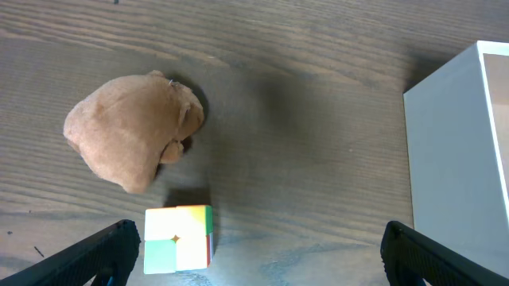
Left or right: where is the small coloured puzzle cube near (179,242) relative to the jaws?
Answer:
Left for the small coloured puzzle cube near (179,242).
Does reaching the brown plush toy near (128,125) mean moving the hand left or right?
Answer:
Left.
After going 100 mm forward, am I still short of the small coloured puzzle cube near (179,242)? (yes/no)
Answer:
no
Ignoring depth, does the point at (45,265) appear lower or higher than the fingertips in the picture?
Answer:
The point at (45,265) is lower in the picture.
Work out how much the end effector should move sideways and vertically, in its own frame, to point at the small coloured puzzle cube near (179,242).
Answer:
It's 0.06 m left and 0.09 m down.
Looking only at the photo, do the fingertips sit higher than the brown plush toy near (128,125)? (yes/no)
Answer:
No.
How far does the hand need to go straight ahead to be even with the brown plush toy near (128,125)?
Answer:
0.11 m.
